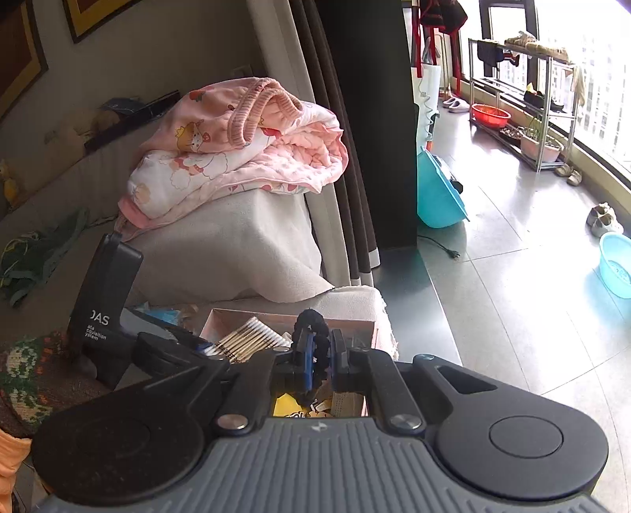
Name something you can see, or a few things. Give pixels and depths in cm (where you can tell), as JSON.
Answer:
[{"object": "swab pack", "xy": [252, 339]}, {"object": "pink quilt", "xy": [244, 150], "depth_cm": 38.2}, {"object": "black hair scrunchie", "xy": [311, 321]}, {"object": "box", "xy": [221, 315], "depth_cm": 33.9}]

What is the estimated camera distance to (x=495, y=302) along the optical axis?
912mm

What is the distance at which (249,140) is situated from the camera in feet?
1.197

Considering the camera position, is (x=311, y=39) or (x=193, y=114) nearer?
(x=193, y=114)

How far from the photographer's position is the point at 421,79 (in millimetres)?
1017

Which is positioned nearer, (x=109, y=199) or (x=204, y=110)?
(x=204, y=110)

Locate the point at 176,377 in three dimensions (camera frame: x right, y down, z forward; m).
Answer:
(-0.040, 0.032, 0.071)

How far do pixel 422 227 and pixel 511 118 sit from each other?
1.678 m

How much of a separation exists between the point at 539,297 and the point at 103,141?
171.8 cm

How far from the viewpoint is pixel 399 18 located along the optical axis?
0.563 m

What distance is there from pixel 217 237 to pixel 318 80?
0.460 meters

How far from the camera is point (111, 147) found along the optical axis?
0.812 meters

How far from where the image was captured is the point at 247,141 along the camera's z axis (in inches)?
14.27

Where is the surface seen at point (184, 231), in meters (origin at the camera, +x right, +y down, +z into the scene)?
(-0.177, -0.045, 0.361)

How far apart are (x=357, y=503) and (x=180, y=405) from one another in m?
0.045

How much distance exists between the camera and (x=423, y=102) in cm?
108.7

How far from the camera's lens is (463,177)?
4.904ft

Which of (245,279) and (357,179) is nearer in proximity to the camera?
(245,279)
